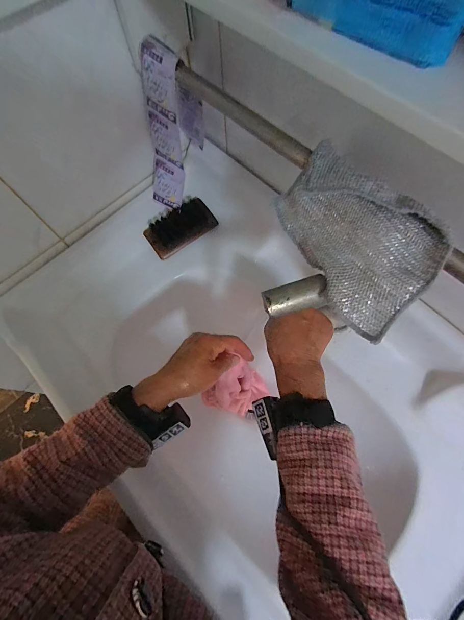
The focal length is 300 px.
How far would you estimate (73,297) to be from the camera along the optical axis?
0.502 metres

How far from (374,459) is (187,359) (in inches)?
14.41

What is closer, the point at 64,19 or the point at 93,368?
the point at 64,19

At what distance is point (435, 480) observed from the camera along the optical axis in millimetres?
431

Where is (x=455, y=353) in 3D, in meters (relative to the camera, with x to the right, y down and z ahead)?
(0.310, 0.060, 0.414)

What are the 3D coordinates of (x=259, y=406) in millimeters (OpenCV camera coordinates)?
(34, 118, 363)

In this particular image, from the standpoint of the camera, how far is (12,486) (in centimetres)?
27.4

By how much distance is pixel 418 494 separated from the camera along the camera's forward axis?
0.432 metres

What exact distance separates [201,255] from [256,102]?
262 mm

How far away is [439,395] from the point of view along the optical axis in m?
0.432

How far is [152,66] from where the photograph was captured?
0.362 meters

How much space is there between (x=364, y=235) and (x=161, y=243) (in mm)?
377

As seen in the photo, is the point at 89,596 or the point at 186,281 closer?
the point at 89,596

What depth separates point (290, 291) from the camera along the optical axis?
0.938ft

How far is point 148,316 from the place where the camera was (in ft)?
1.761

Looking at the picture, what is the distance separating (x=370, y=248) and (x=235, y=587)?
17.15 inches

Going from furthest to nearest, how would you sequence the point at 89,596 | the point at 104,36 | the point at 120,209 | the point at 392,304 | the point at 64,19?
the point at 120,209
the point at 104,36
the point at 64,19
the point at 392,304
the point at 89,596

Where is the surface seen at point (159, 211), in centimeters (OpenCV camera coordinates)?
(-13.5, -18.4, 55.7)

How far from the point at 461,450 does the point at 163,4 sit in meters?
0.693

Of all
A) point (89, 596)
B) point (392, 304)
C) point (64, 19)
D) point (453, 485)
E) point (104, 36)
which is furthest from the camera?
point (453, 485)

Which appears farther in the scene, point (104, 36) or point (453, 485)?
point (453, 485)

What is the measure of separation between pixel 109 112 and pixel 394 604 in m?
0.613

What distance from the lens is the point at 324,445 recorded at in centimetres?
28.3
